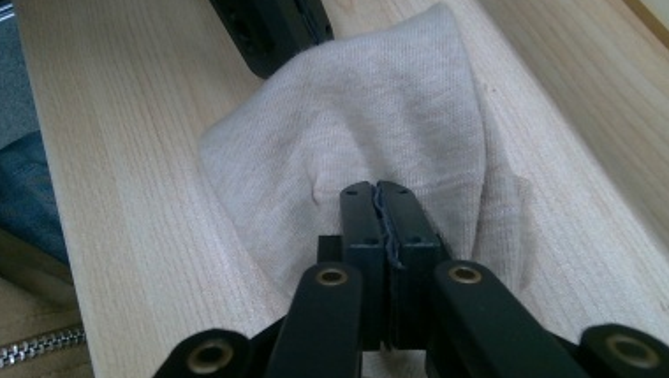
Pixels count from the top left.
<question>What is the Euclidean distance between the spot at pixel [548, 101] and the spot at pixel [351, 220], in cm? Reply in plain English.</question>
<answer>Straight-line distance, the spot at pixel [548, 101] to the spot at pixel [351, 220]: 9.5 centimetres.</answer>
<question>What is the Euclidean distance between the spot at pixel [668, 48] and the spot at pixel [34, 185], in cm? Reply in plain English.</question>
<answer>Straight-line distance, the spot at pixel [668, 48] to the spot at pixel [34, 185]: 31.1 centimetres.</answer>
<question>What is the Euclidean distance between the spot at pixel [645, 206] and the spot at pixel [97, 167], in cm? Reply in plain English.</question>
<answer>Straight-line distance, the spot at pixel [645, 206] to the spot at pixel [97, 167]: 18.1 centimetres.</answer>
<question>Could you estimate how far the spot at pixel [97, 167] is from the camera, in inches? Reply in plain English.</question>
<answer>The camera sees the spot at pixel [97, 167] at a depth of 5.4 inches.</answer>
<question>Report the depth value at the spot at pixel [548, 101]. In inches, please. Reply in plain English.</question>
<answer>The estimated depth of the spot at pixel [548, 101] from the camera is 5.0 inches.</answer>
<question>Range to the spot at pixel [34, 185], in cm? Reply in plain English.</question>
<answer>Along the camera's viewing axis, the spot at pixel [34, 185] is 22.8 centimetres out.</answer>
